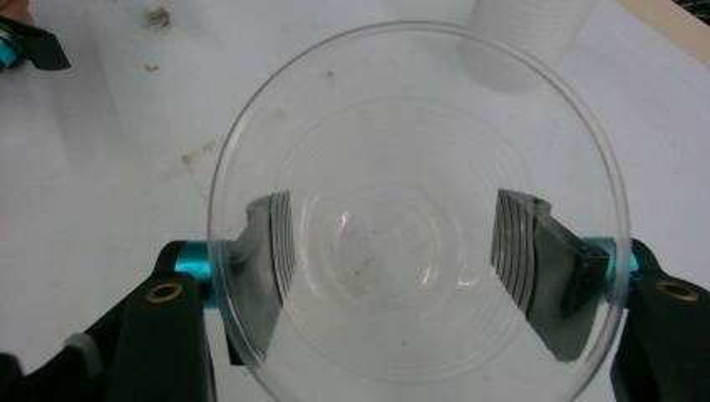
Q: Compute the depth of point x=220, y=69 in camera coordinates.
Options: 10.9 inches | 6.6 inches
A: 10.9 inches
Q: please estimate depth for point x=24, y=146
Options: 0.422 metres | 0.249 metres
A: 0.249 metres
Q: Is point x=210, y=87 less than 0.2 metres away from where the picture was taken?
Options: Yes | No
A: No
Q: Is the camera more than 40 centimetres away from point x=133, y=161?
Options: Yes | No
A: No
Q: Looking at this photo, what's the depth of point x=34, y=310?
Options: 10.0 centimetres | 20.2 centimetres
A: 20.2 centimetres
